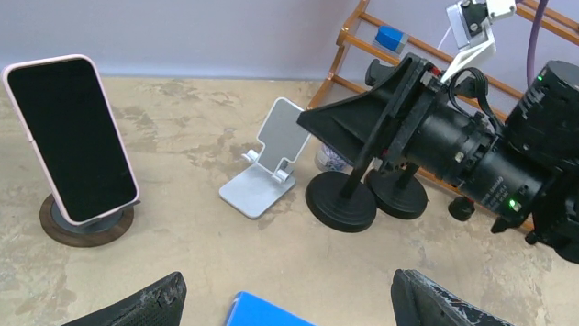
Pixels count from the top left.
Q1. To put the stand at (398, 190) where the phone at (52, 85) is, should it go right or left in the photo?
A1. left

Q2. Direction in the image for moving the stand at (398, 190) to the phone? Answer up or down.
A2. up

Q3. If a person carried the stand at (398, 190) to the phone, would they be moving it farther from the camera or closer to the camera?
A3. closer

